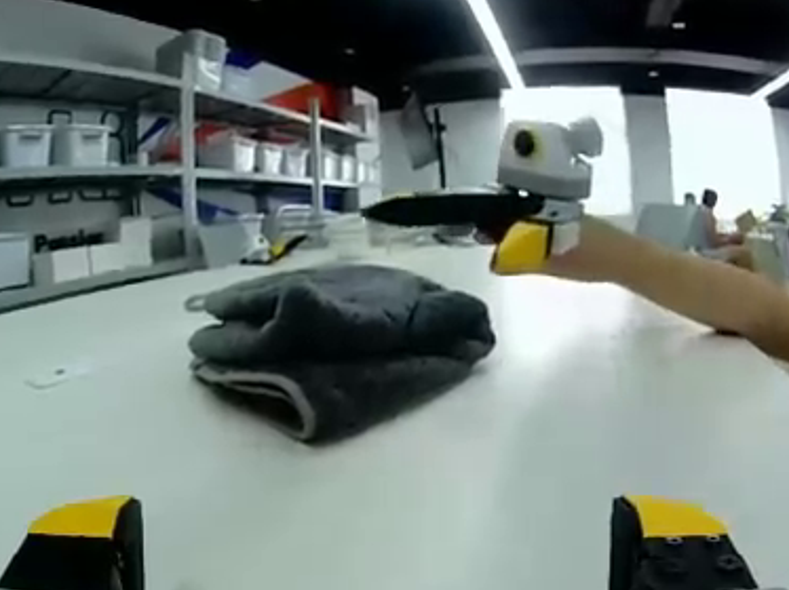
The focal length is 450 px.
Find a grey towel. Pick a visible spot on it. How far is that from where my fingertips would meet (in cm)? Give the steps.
Where the fingertips would meet: at (364, 480), depth ≈ 12.4 cm
Grey towel: at (325, 350), depth ≈ 25.2 cm
Ahead = object depth - fingertip depth = 25.2 - 12.4 = 12.8 cm
Right of the fingertips ≈ -2.4 cm
Down from the fingertips ≈ -2.6 cm
Straight-line distance = √(ahead² + right² + down²) = √(12.8² + (-2.4)² + (-2.6)²) = 13.3 cm
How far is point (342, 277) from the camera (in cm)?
33.9
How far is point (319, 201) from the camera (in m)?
3.808
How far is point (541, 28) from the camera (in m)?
4.059
